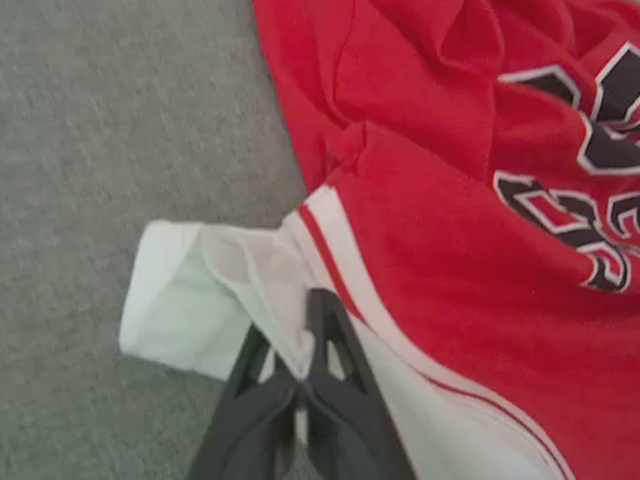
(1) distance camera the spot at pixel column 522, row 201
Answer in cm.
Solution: 20.9 centimetres.
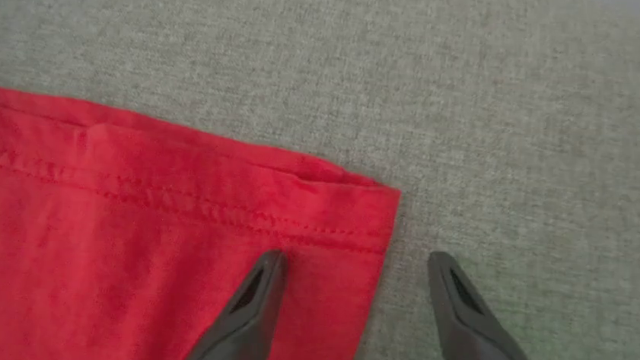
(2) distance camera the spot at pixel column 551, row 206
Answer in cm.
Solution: 12.6 centimetres.
